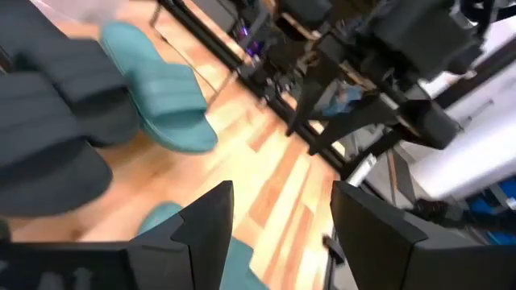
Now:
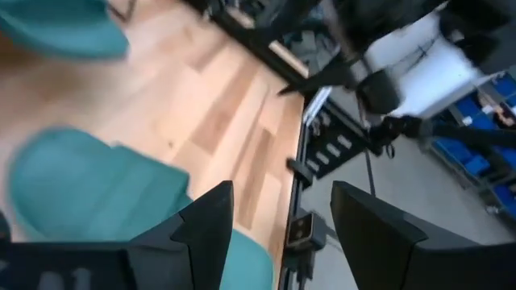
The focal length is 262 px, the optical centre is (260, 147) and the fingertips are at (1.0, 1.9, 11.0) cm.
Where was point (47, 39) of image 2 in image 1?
[170, 138]
